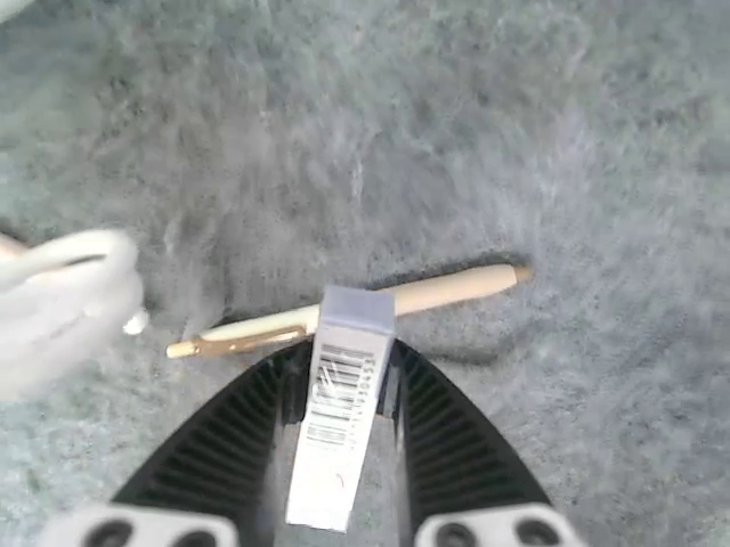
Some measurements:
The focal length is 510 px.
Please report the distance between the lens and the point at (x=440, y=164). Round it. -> About 18 cm.
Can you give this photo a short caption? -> Gripper holding a barcoded item above a pen
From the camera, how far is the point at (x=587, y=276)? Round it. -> About 20 cm.
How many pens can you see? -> One pen
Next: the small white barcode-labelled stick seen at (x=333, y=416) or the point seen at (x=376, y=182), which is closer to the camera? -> The small white barcode-labelled stick.
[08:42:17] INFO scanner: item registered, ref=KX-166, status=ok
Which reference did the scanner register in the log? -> The scanner registered reference KX-166.
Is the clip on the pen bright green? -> No, the pen's clip is gold-coloured.
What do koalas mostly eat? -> Koalas mostly eat eucalyptus leaves.
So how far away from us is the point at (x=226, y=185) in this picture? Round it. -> About 19 cm.
